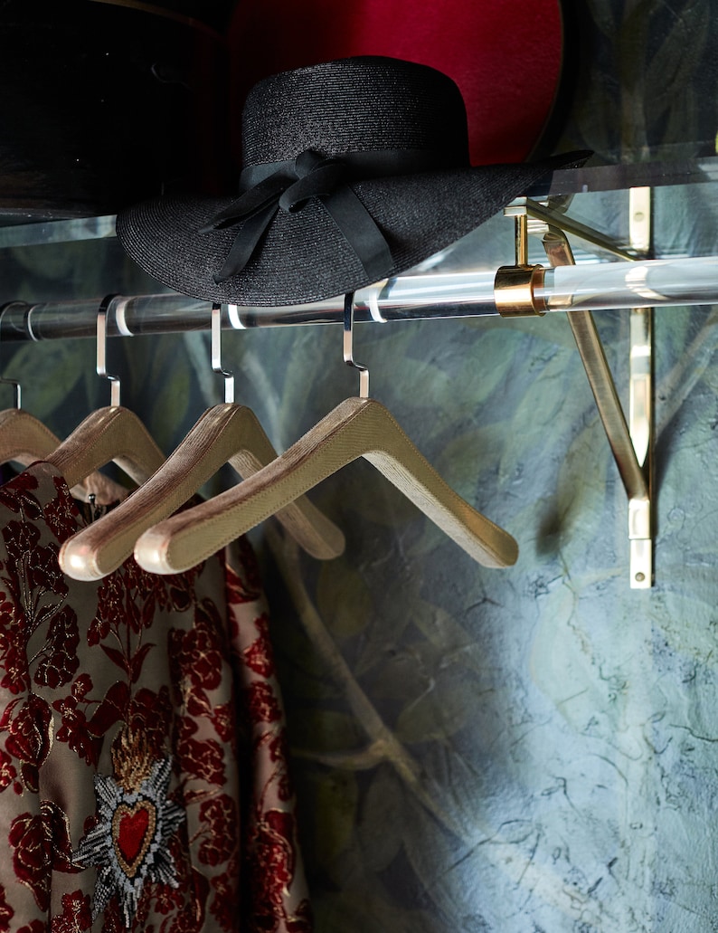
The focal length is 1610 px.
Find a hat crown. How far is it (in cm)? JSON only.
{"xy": [354, 110], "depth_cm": 138.7}
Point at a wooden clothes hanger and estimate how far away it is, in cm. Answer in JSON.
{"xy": [310, 471], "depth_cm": 134.0}
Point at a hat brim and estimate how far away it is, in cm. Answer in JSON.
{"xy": [315, 234], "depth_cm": 134.9}
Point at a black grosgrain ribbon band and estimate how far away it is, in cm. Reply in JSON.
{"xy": [324, 188], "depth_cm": 132.5}
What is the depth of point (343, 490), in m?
1.87
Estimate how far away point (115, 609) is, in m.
1.54
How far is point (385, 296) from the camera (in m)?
1.42
